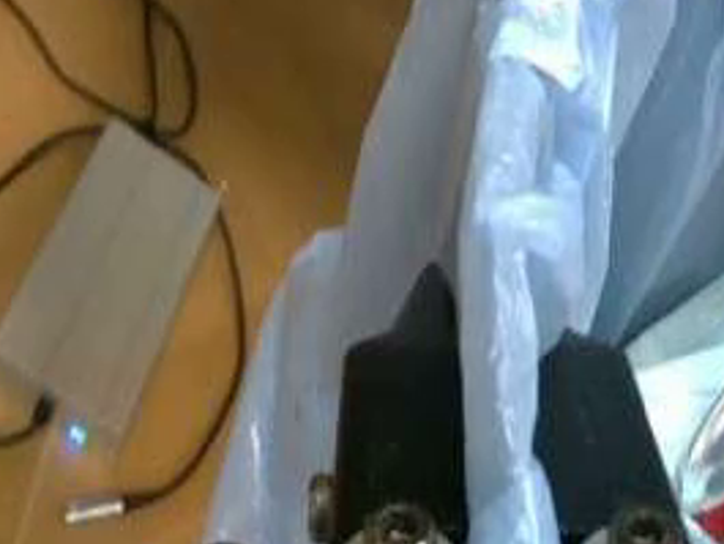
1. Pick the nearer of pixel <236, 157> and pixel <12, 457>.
Pixel <12, 457>
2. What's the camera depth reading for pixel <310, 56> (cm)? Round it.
About 119 centimetres
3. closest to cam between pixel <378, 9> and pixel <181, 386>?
Pixel <181, 386>
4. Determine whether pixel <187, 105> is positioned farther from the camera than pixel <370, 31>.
No
